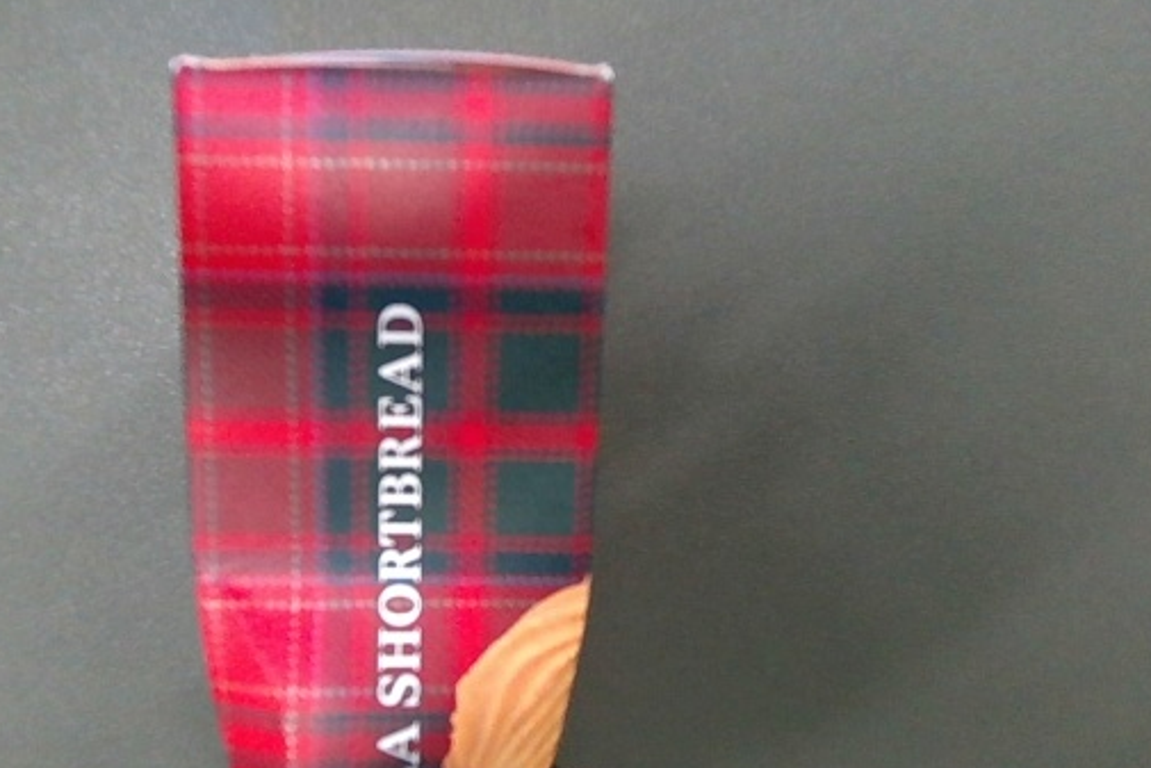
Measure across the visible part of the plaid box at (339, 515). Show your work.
True span ≈ 3.7 cm
Edge pixels: (194, 515), (589, 515)
Span in pixels = 589 − 194 = 395 px
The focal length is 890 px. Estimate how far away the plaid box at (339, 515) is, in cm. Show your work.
Distance = focal length × true span / span in pixels = 890 × 3.7 / 395 = 8.3 cm
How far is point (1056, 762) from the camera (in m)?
0.209
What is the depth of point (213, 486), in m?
0.082
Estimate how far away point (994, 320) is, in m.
0.189
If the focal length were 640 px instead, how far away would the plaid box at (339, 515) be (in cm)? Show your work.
Distance = focal length × true span / span in pixels = 640 × 3.7 / 395 = 6.0 cm
